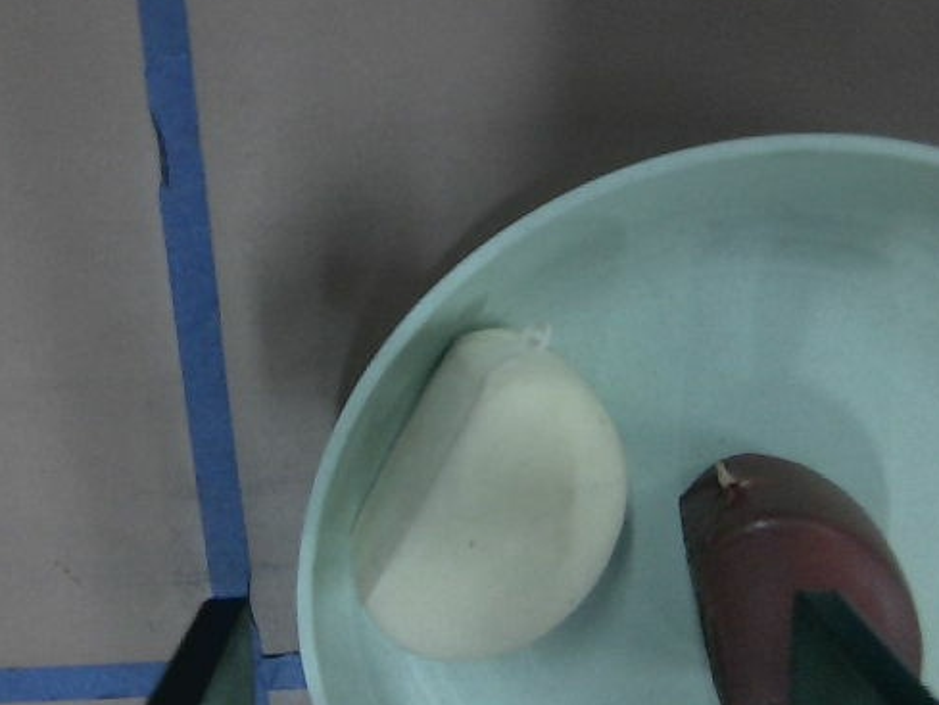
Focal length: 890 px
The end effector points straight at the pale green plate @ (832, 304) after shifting 72 millimetres right and 52 millimetres up.
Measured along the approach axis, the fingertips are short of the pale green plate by 38 millimetres.
